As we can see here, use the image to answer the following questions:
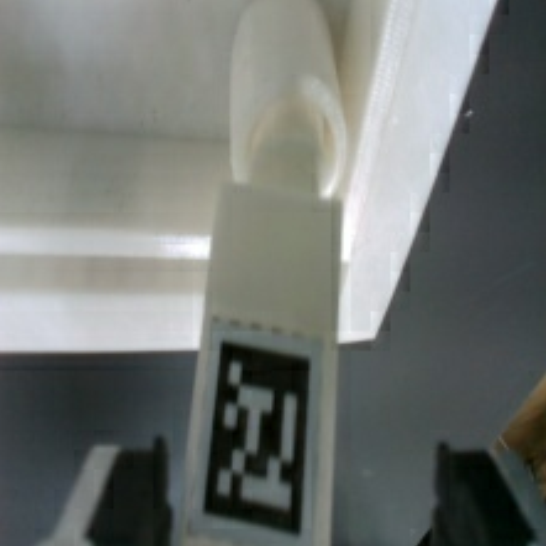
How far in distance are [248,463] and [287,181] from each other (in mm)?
40

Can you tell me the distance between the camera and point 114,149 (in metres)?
0.130

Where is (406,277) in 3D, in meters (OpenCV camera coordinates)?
(0.065, 0.001, 0.189)

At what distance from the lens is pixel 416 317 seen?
20.6 cm

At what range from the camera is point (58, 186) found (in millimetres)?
121

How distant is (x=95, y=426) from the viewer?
0.753ft

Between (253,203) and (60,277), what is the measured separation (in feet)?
0.239

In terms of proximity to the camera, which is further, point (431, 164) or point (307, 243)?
point (431, 164)

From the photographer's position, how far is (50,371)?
200mm

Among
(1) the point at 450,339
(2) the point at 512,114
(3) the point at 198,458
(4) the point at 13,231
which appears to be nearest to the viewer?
(3) the point at 198,458

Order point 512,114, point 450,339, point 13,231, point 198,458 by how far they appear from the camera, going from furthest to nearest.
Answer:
point 450,339, point 512,114, point 13,231, point 198,458

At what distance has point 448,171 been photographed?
159 mm

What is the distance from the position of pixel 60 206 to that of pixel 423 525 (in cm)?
35.2

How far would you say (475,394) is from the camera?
0.829 feet

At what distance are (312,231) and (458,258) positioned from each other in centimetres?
12.1

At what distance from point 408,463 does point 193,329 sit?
213mm

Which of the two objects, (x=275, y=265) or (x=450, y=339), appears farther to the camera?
(x=450, y=339)

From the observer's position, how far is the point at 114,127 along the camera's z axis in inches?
5.18

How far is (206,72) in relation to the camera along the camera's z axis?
0.410ft

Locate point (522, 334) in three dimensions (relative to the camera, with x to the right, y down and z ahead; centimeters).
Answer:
(14.3, 2.0, 22.3)

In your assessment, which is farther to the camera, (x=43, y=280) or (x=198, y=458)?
(x=43, y=280)

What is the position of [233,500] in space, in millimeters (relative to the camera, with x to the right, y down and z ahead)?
(-9, 28, 85)

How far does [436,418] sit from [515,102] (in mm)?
151
